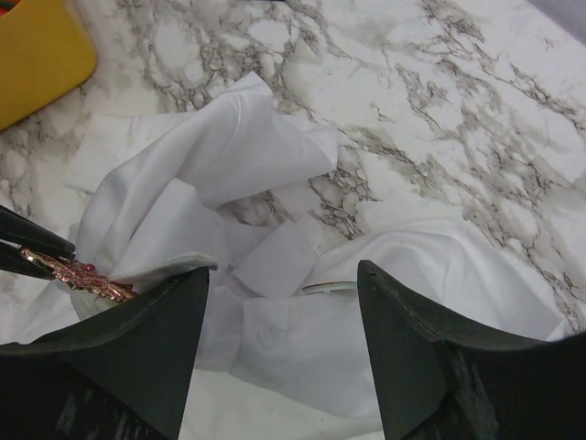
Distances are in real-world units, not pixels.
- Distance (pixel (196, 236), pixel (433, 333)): 0.103 meters
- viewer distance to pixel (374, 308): 0.119 meters
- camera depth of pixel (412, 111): 0.385 meters
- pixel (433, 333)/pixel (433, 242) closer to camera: Pixel (433, 333)
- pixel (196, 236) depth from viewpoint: 0.149 meters
